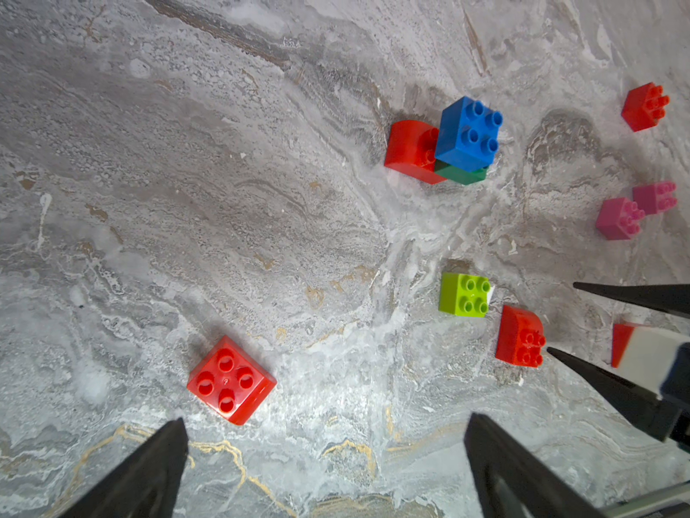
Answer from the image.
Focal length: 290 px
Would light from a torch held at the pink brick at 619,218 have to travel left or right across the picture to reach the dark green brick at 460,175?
left

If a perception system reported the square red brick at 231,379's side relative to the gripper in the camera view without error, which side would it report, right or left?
left

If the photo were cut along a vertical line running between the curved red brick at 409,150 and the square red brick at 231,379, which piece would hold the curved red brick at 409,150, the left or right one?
right

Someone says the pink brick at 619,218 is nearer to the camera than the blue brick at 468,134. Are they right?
no

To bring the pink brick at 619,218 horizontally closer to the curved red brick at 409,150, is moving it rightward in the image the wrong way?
yes

